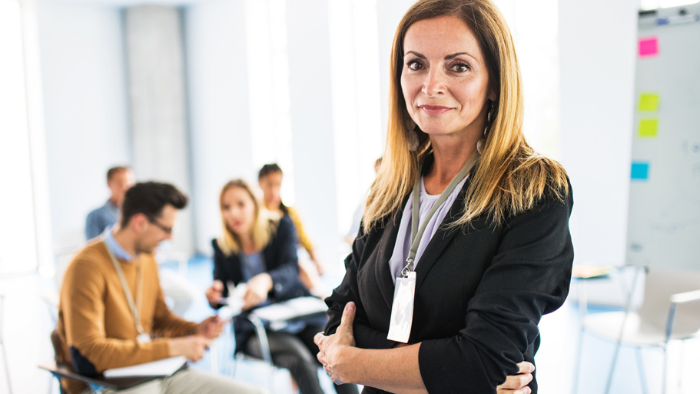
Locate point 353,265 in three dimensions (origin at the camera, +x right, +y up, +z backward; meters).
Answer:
(0.01, -0.17, -1.46)

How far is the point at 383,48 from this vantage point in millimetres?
6066

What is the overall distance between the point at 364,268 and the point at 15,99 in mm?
8042

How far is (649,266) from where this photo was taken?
9.71 feet

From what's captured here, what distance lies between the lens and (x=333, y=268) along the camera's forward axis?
7.07 meters

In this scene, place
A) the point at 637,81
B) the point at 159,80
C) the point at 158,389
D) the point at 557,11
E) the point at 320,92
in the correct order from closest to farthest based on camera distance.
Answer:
the point at 158,389
the point at 637,81
the point at 557,11
the point at 320,92
the point at 159,80

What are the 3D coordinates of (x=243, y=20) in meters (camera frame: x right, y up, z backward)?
(-1.45, 2.41, -7.87)

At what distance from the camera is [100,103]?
839 cm

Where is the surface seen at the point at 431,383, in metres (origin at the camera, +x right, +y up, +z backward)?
(0.16, -0.36, -1.12)

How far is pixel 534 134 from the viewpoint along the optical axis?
5814 millimetres

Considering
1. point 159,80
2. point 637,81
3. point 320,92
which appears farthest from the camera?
point 159,80

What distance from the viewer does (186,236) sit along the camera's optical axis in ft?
28.5

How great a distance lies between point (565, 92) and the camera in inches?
205

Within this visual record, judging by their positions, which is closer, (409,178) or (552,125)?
(409,178)

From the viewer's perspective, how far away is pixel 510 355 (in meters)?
1.11

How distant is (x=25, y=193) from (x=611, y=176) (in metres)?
7.37

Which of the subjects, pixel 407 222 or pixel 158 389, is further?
pixel 158 389

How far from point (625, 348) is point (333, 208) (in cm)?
359

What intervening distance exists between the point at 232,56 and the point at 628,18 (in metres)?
5.20

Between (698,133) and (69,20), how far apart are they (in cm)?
797

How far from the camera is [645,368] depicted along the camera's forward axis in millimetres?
3943

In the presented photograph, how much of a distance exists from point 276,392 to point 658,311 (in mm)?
2387

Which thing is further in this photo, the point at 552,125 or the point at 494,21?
the point at 552,125
